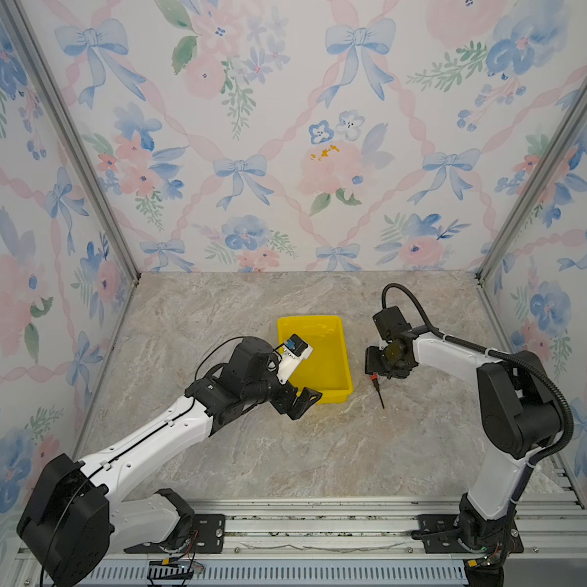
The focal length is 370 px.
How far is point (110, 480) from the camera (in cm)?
43.2
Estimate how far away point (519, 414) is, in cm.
50.9
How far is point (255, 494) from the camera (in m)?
0.810
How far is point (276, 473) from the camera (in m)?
0.836
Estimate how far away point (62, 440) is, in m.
0.871
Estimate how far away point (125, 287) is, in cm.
123.6
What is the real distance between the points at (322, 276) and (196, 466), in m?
0.692
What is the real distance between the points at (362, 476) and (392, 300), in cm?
54.9
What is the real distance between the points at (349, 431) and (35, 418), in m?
0.703
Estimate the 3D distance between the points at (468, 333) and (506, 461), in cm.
59.7
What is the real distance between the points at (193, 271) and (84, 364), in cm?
45.2
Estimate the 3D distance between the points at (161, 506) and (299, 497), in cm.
31.5
